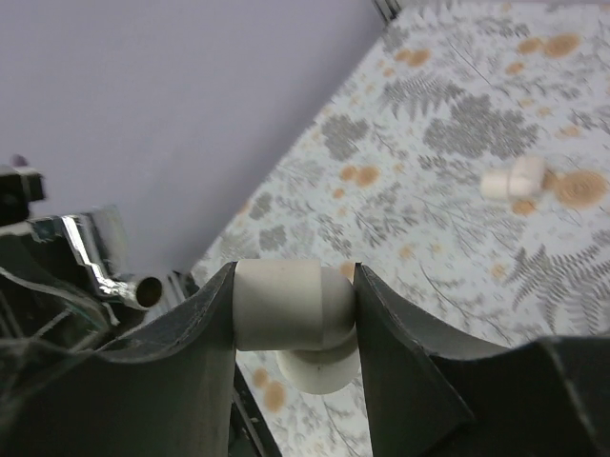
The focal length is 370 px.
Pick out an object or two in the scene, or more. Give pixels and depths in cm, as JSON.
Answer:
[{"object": "white plastic elbow fitting", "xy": [291, 309], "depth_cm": 12.9}]

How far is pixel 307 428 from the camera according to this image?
1.528 ft

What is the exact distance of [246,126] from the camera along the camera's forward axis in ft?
2.48

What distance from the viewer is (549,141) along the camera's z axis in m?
0.44

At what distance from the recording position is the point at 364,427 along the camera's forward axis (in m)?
0.42

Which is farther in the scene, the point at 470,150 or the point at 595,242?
the point at 470,150

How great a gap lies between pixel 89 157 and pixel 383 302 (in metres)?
0.68

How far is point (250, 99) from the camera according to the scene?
73.3 centimetres

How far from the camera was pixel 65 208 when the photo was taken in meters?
0.66

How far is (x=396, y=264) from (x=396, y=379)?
42.3 cm

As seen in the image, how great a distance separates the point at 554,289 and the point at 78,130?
70.2cm

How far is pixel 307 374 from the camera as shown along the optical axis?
14.5 cm

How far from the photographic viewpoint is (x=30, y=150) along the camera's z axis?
1.929 feet

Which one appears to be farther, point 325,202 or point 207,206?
point 207,206

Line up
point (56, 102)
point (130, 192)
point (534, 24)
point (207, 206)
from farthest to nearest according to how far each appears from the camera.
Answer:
point (207, 206) → point (130, 192) → point (56, 102) → point (534, 24)

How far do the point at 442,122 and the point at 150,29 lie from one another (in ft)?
1.58

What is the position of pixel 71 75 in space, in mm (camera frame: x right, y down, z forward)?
(-358, -238, 569)

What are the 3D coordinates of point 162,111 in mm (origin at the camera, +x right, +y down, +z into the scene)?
(-251, -210, 662)
